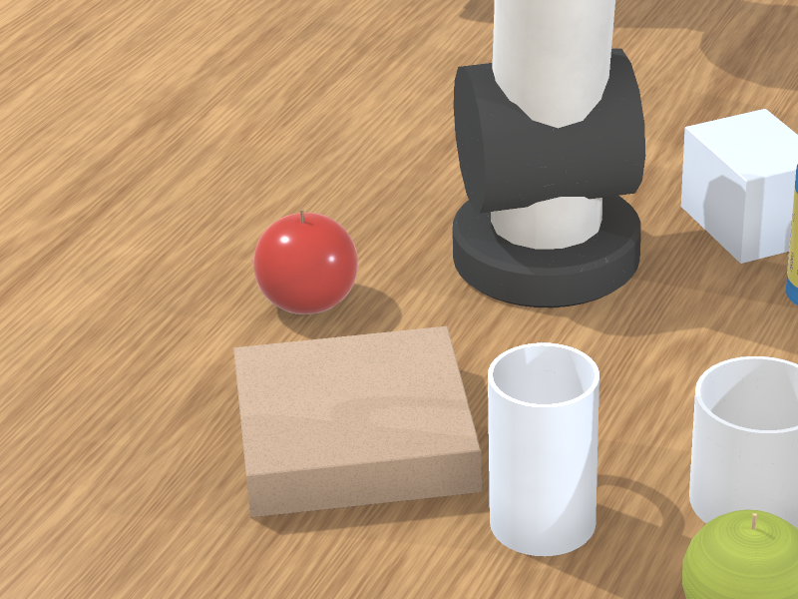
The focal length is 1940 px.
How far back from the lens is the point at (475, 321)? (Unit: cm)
around 143 centimeters
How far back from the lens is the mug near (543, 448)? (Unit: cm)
around 116 centimeters
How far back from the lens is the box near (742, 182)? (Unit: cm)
around 145 centimeters
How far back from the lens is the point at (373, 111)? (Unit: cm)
around 172 centimeters
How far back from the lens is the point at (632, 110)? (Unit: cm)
around 139 centimeters
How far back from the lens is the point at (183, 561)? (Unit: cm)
around 122 centimeters
